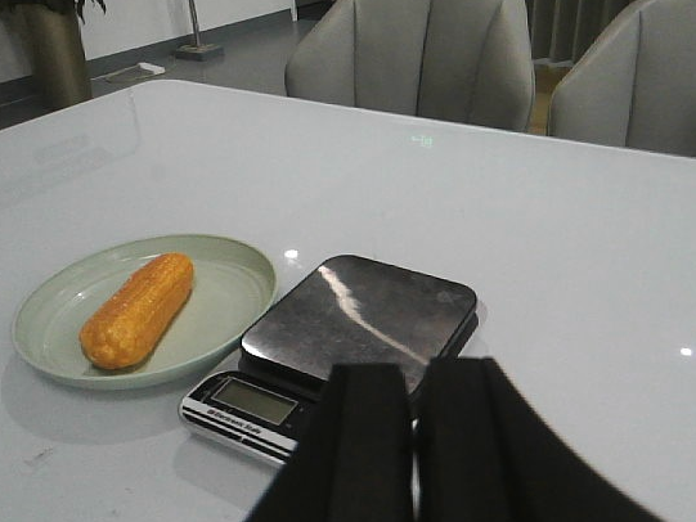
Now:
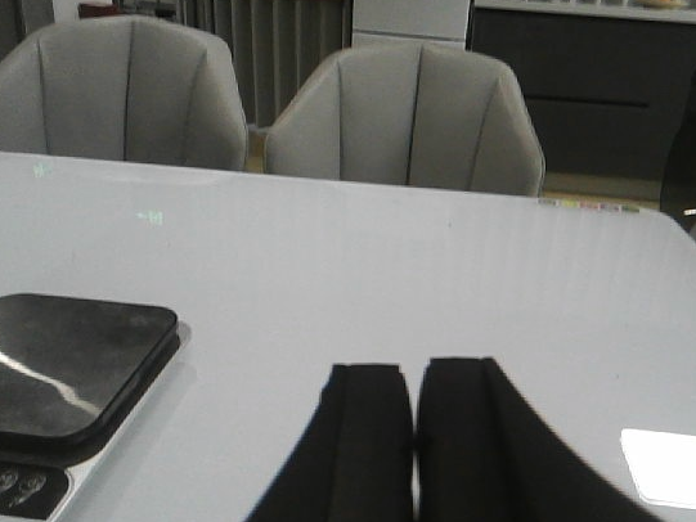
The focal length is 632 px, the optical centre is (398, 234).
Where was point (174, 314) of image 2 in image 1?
[474, 294]
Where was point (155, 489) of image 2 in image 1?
hidden
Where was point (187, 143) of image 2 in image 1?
[474, 95]
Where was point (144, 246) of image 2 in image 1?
[441, 210]
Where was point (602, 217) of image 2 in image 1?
out of view
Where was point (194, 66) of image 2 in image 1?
[489, 18]
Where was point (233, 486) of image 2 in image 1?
hidden
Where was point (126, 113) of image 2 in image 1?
[422, 65]
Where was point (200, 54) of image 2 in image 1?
[495, 5]
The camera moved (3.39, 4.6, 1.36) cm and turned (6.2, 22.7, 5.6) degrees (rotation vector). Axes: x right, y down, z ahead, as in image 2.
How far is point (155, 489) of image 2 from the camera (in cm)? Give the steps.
Match in image 1: hidden, so can't triangulate
Depth by eye ≈ 35.9 cm
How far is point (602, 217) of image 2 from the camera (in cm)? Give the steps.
Match in image 1: out of view, so can't triangulate
Depth by eye ≈ 83.7 cm
